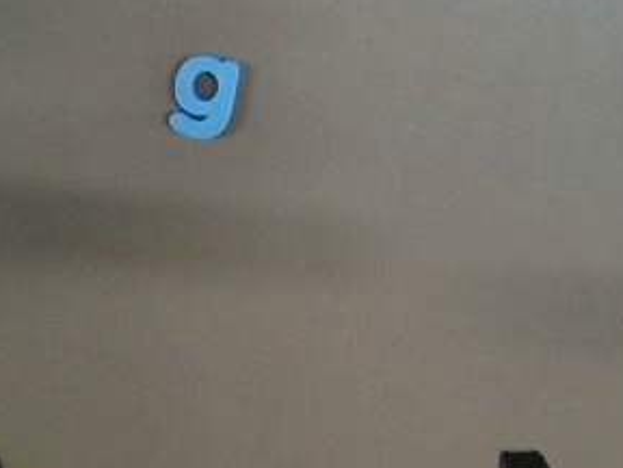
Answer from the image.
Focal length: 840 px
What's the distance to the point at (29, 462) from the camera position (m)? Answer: 0.384 m.
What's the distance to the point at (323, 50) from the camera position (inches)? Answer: 12.8 in.
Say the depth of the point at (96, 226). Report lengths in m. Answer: 0.348 m.
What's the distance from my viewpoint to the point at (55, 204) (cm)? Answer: 34.5 cm.
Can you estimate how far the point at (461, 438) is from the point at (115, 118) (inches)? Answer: 8.1 in.
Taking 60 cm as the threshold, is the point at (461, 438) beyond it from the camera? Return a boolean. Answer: False
